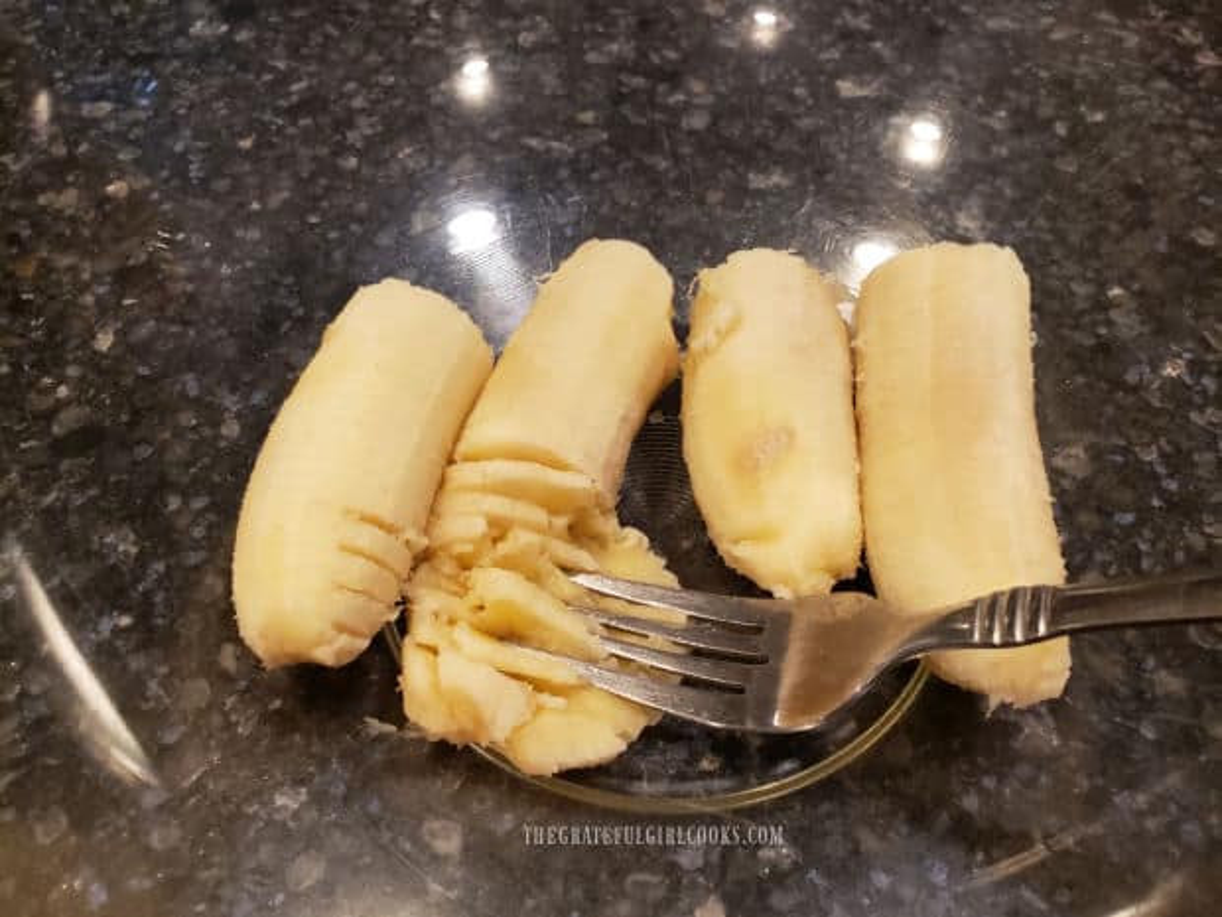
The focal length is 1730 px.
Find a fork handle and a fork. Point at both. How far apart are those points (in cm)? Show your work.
Fork handle: at (1073, 612), depth: about 30.7 cm
Fork: at (842, 643), depth: about 32.9 cm
Gap in the image plane: about 3.9 cm
Depth gap = 32.9 - 30.7 = 2.2 cm
Straight-line distance = sqrt(gap in the image plane^2 + depth gap^2) = sqrt(3.9^2 + 2.2^2) = 4.5 cm
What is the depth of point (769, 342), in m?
0.362
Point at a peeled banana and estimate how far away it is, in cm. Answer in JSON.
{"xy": [541, 521], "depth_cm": 34.3}
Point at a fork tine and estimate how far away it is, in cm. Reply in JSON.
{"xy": [663, 693], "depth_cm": 33.2}
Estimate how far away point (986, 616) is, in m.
0.313
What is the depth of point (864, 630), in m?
0.328
